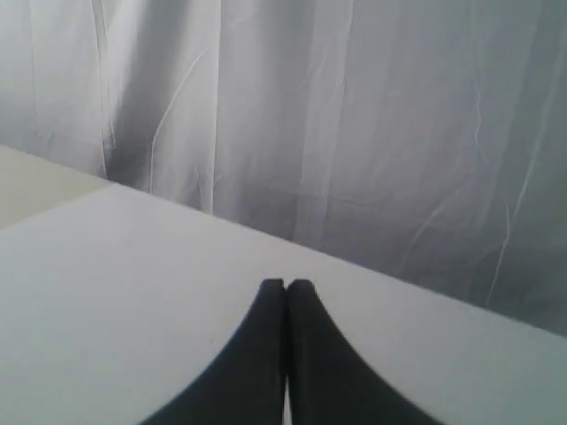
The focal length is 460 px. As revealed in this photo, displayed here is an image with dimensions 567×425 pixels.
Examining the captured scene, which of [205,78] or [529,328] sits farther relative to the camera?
[205,78]

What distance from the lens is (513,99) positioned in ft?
2.303

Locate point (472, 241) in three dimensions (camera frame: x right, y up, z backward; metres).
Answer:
(0.323, -0.049, -0.798)

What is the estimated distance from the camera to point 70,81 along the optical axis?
1029 millimetres

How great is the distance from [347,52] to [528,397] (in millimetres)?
558

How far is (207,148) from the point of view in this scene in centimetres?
94.3

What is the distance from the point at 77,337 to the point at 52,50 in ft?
2.472

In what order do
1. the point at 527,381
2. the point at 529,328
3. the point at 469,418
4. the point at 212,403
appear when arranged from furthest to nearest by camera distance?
the point at 529,328
the point at 527,381
the point at 469,418
the point at 212,403

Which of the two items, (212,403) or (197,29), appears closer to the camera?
(212,403)

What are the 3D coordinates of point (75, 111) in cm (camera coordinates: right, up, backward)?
(-48.0, 23.3, -105.5)

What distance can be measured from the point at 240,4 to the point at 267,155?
0.277 metres

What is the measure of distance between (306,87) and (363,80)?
0.103 m

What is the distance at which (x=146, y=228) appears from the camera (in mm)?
776

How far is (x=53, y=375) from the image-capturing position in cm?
48.2

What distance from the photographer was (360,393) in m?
0.070

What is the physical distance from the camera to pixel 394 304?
2.243 feet

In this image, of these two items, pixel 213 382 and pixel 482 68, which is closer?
pixel 213 382

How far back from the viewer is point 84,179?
0.956 m

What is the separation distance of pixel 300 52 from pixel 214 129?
0.239 metres

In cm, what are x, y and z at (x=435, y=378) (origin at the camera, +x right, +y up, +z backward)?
(17.9, -19.5, -55.8)

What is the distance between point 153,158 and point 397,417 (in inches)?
39.55

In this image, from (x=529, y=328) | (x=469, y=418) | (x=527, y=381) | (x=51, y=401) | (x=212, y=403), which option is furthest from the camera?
(x=529, y=328)

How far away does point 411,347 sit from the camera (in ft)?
1.973
